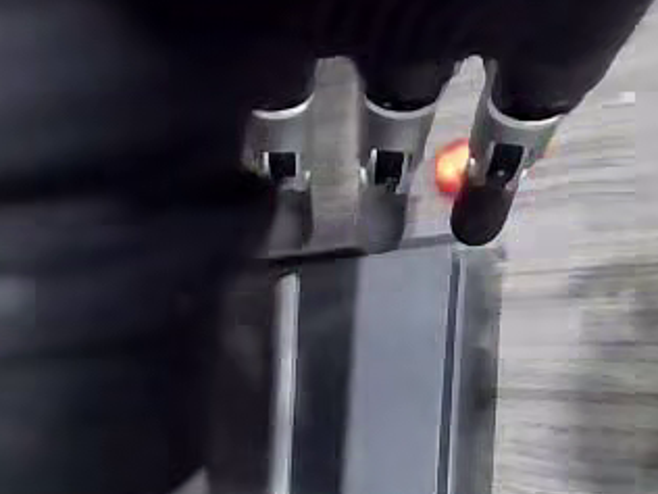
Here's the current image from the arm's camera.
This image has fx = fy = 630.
Query: Straight-line distance, the spot at pixel (250, 178) to the spot at pixel (479, 442)?
a. 0.302 m
b. 0.634 m
Result: b.
Query: Find which of the spot at pixel (396, 282) and the spot at pixel (250, 178) lies farther from the camera.
a. the spot at pixel (250, 178)
b. the spot at pixel (396, 282)
Result: b.
Query: Range to the spot at pixel (136, 188)?
a. 0.128 m
b. 0.063 m
c. 0.525 m
d. 0.259 m
Result: b.
Query: How much distance separates the camera from the spot at pixel (323, 9)?
a. 0.068 m
b. 0.016 m
c. 0.033 m
d. 0.140 m
Result: a.
Query: How far off is the spot at pixel (644, 451) from whoever took this picture?
a. 0.580 m
b. 0.371 m
Result: a.
